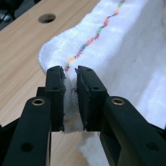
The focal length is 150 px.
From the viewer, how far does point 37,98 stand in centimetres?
7.6

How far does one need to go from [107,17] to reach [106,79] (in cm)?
7.8

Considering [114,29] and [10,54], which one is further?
[10,54]

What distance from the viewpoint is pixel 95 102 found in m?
0.085

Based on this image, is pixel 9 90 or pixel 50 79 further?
pixel 9 90

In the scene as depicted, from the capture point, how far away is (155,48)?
0.268 metres

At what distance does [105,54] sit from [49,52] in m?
0.052

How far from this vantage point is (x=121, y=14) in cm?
18.7

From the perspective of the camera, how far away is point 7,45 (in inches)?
13.35

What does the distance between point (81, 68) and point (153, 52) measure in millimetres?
194

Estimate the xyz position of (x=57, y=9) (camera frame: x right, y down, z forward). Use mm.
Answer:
(-76, -212, 429)

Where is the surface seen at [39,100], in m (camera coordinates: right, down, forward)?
(-0.023, 0.009, 0.076)

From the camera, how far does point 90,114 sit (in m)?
0.086

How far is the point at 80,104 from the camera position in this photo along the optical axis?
0.101 m

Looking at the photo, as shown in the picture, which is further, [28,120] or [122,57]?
[122,57]

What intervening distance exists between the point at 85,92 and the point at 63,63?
0.136 feet

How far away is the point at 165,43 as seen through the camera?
0.948 ft
